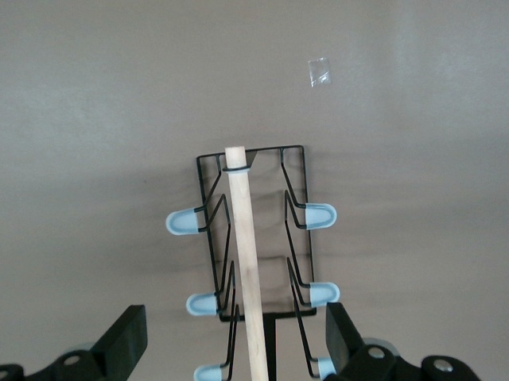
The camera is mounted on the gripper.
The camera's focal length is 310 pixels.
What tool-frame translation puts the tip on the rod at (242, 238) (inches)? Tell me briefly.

Estimate: 0.0 inches to the right, 1.0 inches up and 2.3 inches forward.

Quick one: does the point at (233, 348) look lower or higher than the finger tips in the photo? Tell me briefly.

In the photo, the point at (233, 348) appears lower than the finger tips.

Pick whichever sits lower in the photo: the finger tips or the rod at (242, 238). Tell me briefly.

The finger tips are lower in the photo.

